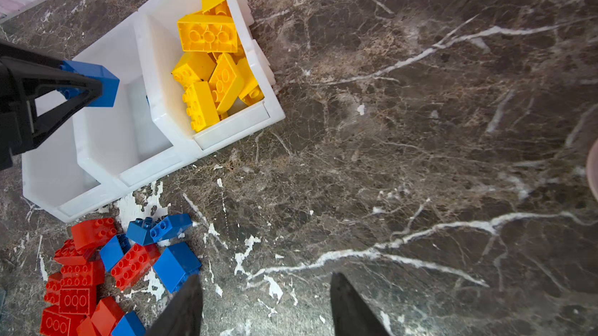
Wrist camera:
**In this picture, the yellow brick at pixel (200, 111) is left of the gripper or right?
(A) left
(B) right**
(A) left

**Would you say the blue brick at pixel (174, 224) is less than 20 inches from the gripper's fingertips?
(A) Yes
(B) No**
(A) Yes

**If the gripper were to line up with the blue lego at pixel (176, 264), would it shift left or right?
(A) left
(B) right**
(A) left

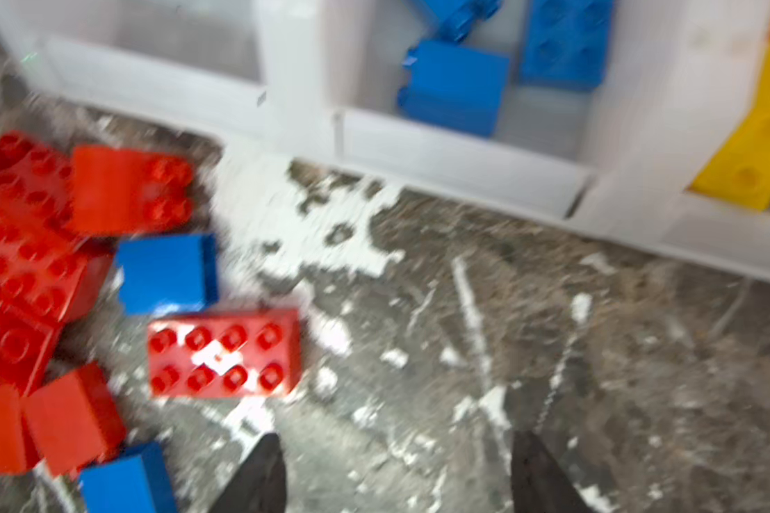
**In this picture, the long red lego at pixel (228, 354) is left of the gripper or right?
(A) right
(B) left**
(B) left

